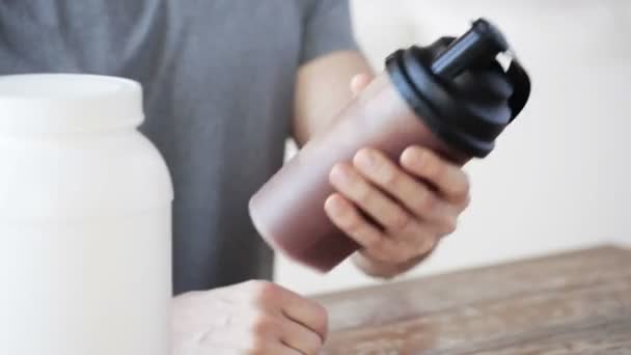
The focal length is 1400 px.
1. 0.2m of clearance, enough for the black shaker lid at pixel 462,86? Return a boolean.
True
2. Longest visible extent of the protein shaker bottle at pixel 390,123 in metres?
About 0.210m
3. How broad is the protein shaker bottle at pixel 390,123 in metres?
About 0.082m
